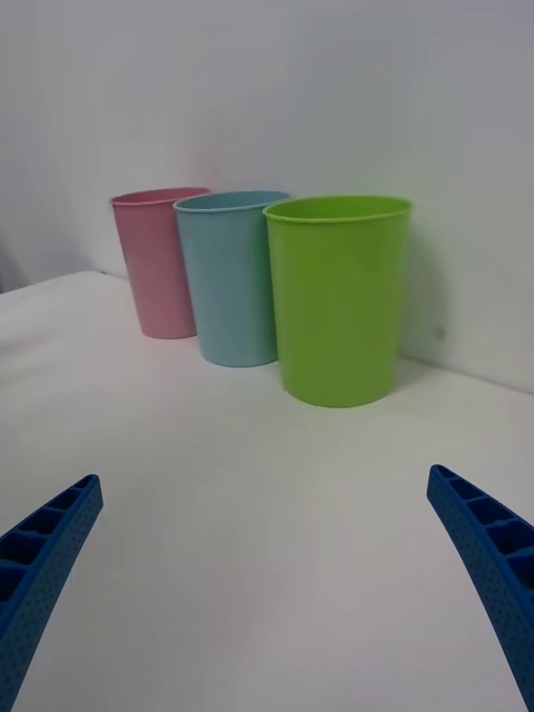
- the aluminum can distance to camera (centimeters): No aluminum can visible
